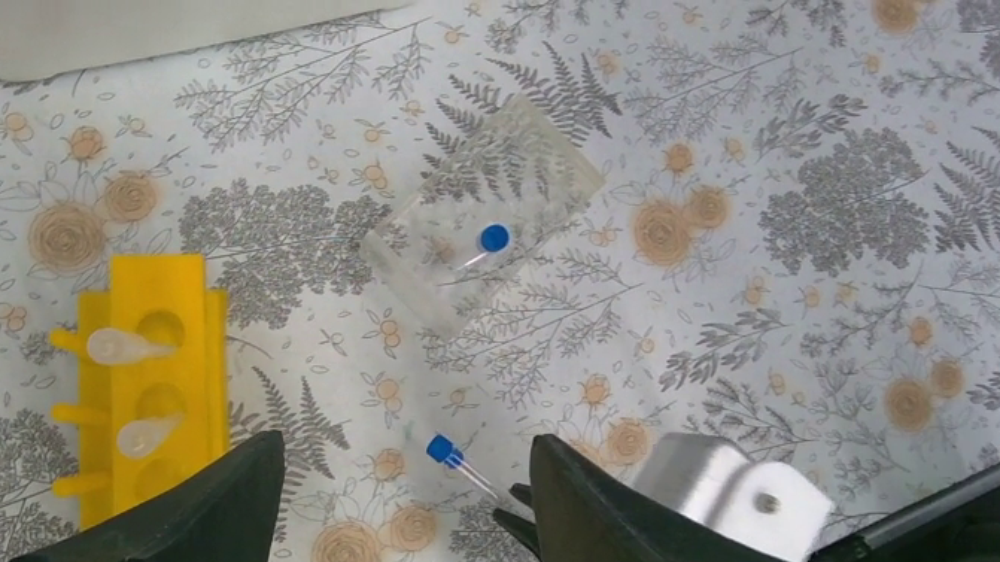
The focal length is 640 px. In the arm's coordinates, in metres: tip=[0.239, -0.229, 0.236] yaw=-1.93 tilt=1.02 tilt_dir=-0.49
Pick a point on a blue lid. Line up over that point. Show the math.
Blue lid: pixel (495, 237)
Going straight down, the gripper lands at: (329, 447)
Error right in the image ≈ 0.071 m
Error up in the image ≈ 0.100 m
Image right, in the arm's axes = (cos(yaw), sin(yaw)) = (cos(-1.93), sin(-1.93)) = (-0.352, -0.936)
Image up, in the arm's axes = (-sin(yaw), cos(yaw)) = (0.936, -0.352)
Move = error right × image right + error up × image up = 0.071 × (-0.352, -0.936) + 0.100 × (0.936, -0.352) = (0.069, -0.102) m
Goal = tip + move = (0.239, -0.229) + (0.069, -0.102) = (0.308, -0.331) m
Distance to move = √(0.069² + (-0.102)²) = 0.123 m
Lined up before moving (within 0.02 m)? 0.123 ≥ 0.02, so no
